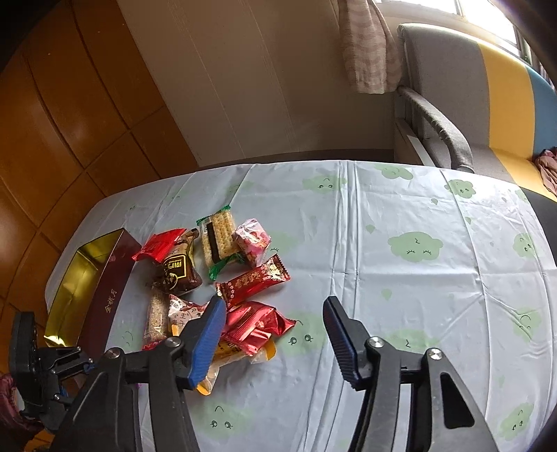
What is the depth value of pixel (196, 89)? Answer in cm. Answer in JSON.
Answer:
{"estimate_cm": 102.6}
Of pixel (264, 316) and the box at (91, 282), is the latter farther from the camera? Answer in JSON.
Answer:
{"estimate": true}
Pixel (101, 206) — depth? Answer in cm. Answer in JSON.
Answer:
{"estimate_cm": 66.6}
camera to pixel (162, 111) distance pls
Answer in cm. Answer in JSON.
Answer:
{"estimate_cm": 111.1}
